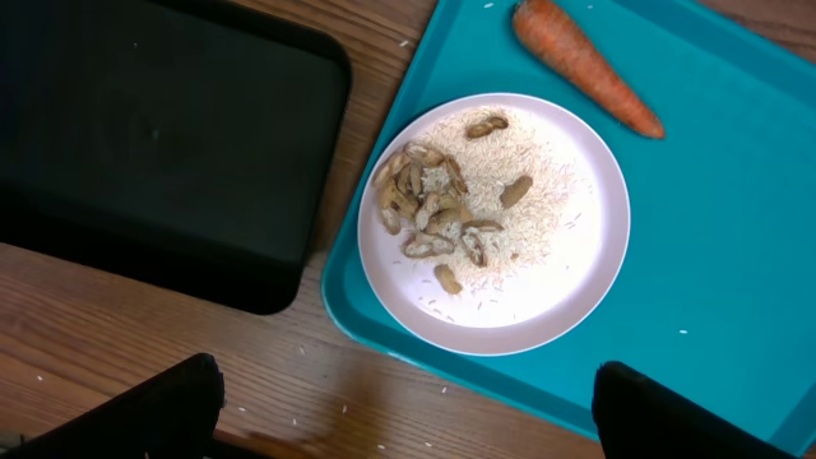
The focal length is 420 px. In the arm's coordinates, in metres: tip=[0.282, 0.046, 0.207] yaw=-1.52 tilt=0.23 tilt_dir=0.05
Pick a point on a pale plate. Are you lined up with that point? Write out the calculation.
Pale plate: at (528, 311)
Spot straight below the gripper: (408, 217)
Offset right in the image ≈ 0.091 m
Offset up in the image ≈ -0.075 m
Image right, in the arm's axes = (cos(yaw), sin(yaw)) = (cos(-1.52), sin(-1.52)) = (0.051, -0.999)
Image up, in the arm's axes = (-sin(yaw), cos(yaw)) = (0.999, 0.051)
Move = offset right * image right + offset up * image up = 0.091 * (0.051, -0.999) + (-0.075) * (0.999, 0.051) = (-0.070, -0.095) m
New position = tip + move = (0.282, 0.046) + (-0.070, -0.095) = (0.212, -0.049) m
Distance to move = sqrt((-0.070)^2 + (-0.095)^2) = 0.118 m
Lined up (within 0.02 m)? 0.118 >= 0.02, so no
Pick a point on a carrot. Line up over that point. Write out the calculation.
Carrot: at (553, 38)
Spot straight below the gripper: (408, 217)
Offset right in the image ≈ 0.087 m
Offset up in the image ≈ 0.112 m
Image right, in the arm's axes = (cos(yaw), sin(yaw)) = (cos(-1.52), sin(-1.52)) = (0.051, -0.999)
Image up, in the arm's axes = (-sin(yaw), cos(yaw)) = (0.999, 0.051)
Move = offset right * image right + offset up * image up = 0.087 * (0.051, -0.999) + 0.112 * (0.999, 0.051) = (0.116, -0.081) m
New position = tip + move = (0.282, 0.046) + (0.116, -0.081) = (0.398, -0.035) m
Distance to move = sqrt(0.116^2 + (-0.081)^2) = 0.141 m
Lined up already (within 0.02 m)? 0.141 >= 0.02, so no
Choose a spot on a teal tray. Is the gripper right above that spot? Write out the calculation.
Teal tray: at (715, 282)
Spot straight below the gripper: (408, 217)
Offset right in the image ≈ 0.234 m
Offset up in the image ≈ -0.052 m
Image right, in the arm's axes = (cos(yaw), sin(yaw)) = (cos(-1.52), sin(-1.52)) = (0.051, -0.999)
Image up, in the arm's axes = (-sin(yaw), cos(yaw)) = (0.999, 0.051)
Move = offset right * image right + offset up * image up = 0.234 * (0.051, -0.999) + (-0.052) * (0.999, 0.051) = (-0.040, -0.236) m
New position = tip + move = (0.282, 0.046) + (-0.040, -0.236) = (0.242, -0.190) m
Distance to move = sqrt((-0.040)^2 + (-0.236)^2) = 0.239 m
Lined up (within 0.02 m)? 0.239 >= 0.02, so no
